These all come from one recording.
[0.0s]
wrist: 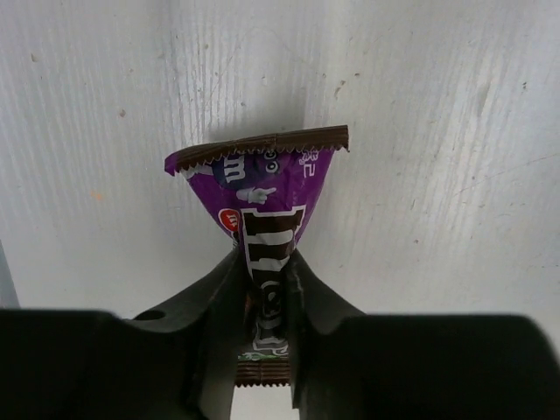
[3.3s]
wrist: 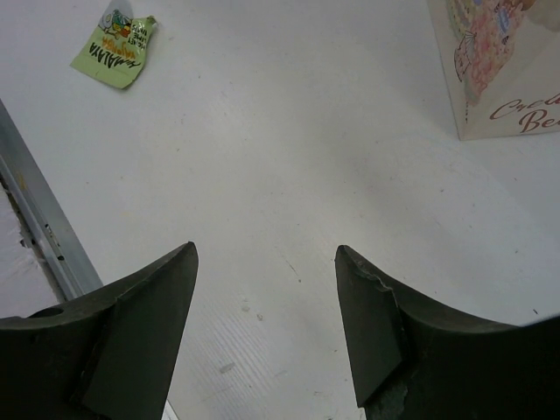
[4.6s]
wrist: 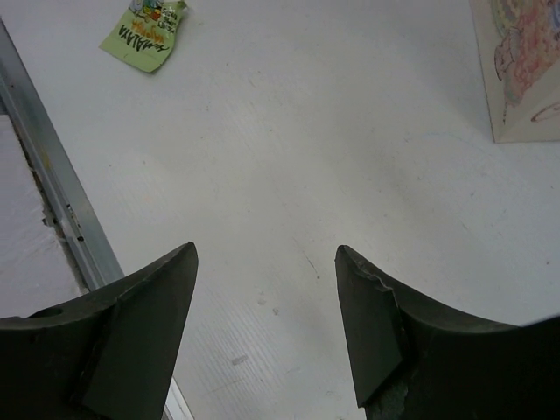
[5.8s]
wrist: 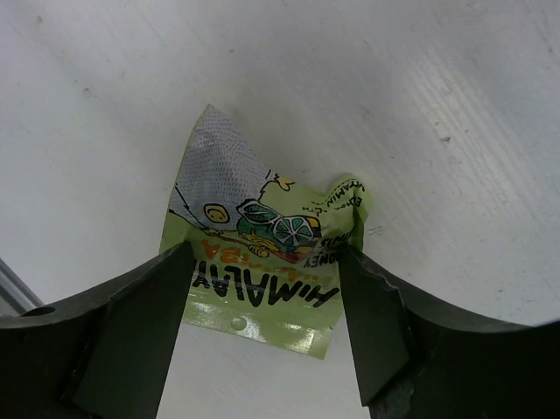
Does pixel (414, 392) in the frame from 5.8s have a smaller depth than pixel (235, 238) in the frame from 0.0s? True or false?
true

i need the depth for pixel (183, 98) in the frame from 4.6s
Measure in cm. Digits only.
36.8

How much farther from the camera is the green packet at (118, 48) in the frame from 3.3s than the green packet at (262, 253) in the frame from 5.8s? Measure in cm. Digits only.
25.4

